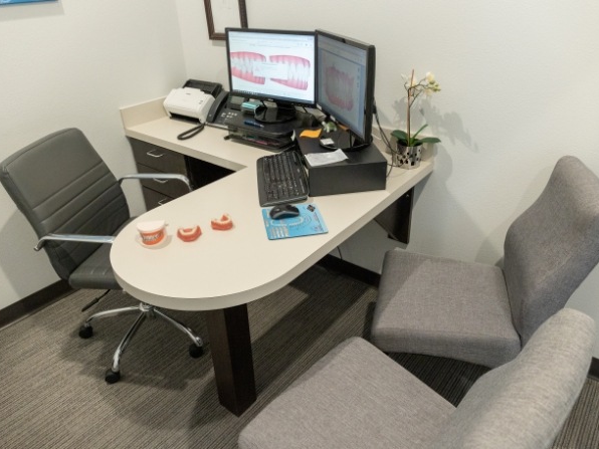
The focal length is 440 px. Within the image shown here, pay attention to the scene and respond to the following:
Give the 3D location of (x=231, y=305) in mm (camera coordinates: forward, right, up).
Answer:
(1131, -174, -209)

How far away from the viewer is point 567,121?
59.0 inches

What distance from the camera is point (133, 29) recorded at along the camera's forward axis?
7.53 feet

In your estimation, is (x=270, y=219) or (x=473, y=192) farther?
(x=473, y=192)

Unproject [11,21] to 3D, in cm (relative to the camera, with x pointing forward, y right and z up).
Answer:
(187, -122, 86)

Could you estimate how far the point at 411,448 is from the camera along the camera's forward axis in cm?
106

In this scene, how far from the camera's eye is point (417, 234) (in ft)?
6.80

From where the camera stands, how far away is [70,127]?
86.6 inches

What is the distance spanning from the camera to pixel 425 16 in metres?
1.66

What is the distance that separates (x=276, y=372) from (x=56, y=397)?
894 millimetres

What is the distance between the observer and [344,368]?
1.26 meters

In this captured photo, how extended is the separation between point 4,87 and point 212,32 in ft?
3.35

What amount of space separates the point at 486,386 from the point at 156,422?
4.16 feet

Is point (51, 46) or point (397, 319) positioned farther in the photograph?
point (51, 46)

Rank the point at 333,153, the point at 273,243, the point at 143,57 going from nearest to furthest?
the point at 273,243, the point at 333,153, the point at 143,57

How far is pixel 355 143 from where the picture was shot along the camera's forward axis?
5.51 feet

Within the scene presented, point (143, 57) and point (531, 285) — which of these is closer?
point (531, 285)

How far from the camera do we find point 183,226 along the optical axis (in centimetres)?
140

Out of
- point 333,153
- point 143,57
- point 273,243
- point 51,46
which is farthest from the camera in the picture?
point 143,57

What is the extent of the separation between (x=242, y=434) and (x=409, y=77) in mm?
1447

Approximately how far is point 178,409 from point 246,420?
279mm

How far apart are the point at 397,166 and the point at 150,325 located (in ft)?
4.55

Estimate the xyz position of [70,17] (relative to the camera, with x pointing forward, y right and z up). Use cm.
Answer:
(205, -106, 96)
